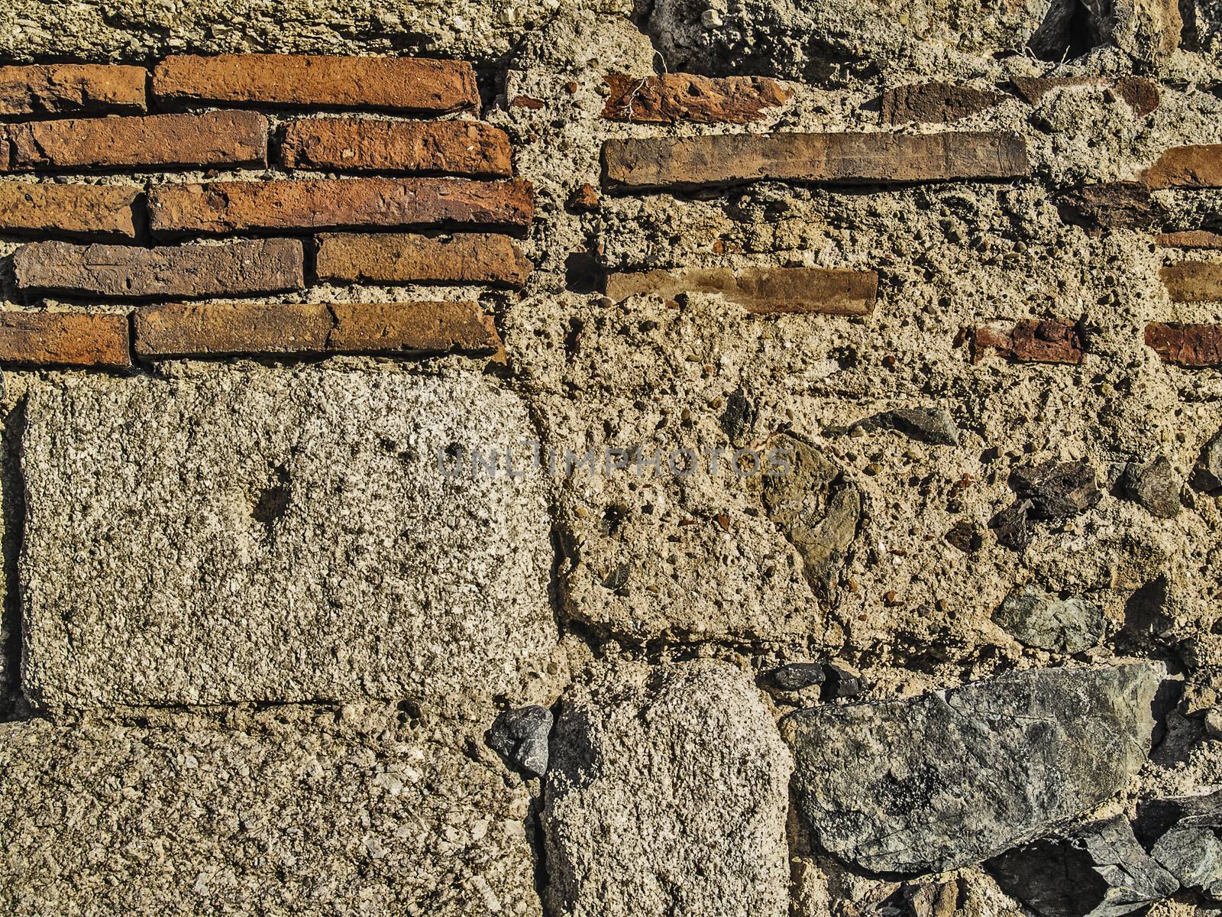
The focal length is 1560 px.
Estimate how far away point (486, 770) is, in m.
1.27
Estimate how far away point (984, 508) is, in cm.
132.3
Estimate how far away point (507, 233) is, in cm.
132.9
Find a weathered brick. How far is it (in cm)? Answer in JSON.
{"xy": [812, 158], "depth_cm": 134.3}
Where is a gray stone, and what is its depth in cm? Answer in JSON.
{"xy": [278, 539], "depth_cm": 125.9}
